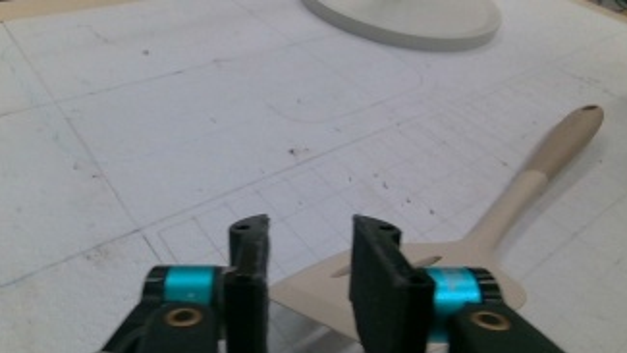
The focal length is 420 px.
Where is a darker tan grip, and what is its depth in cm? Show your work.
Pixel: (572, 132)
Endpoints: (553, 129), (578, 153)
Apparent size = sqrt((578 - 553)^2 + (153 - 129)^2) = 35 px
True size: about 2.3 cm
Depth = focal length * true size / apparent size = 420 * 2.3 / 35 = 27.6 cm
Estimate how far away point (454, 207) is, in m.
0.238
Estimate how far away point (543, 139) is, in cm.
29.4
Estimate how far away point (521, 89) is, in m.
0.340
